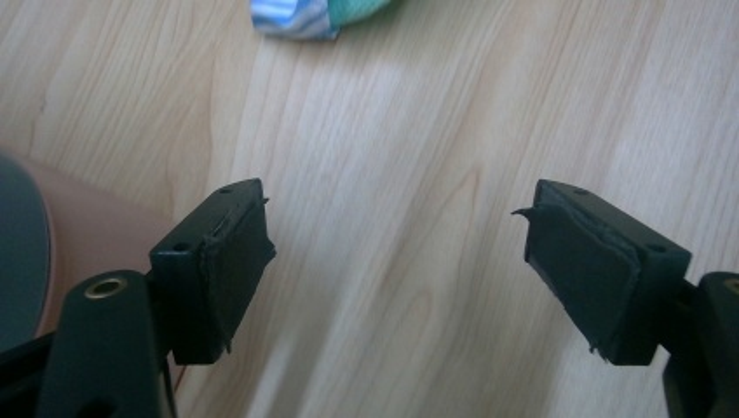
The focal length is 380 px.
What distance is there between the point at (349, 183) and the point at (539, 382)?
(A) 19.9cm (B) 9.9cm
Answer: (B)
What distance is there between the point at (277, 302) and the point at (203, 227)?
(A) 17.3cm (B) 1.8cm (C) 8.2cm (D) 3.8cm
Answer: (C)
What distance is there between the point at (122, 129) and the point at (332, 187)?
(A) 24.5cm (B) 11.8cm
Answer: (B)
Which lies at the greater depth: the point at (203, 227) or the point at (454, 133)?
(A) the point at (454, 133) (B) the point at (203, 227)
Answer: (A)
Is the point at (349, 183) out past 8cm from the camera?
(A) Yes (B) No
Answer: (A)
Work out how far the point at (539, 382) is from the camera's viewpoint.
(A) 5.6cm (B) 8.4cm (C) 3.8cm (D) 12.6cm
Answer: (D)
As seen in the photo, which lies farther from the camera: the point at (122, 129) or the point at (332, 187)?
(A) the point at (122, 129) (B) the point at (332, 187)
Answer: (A)
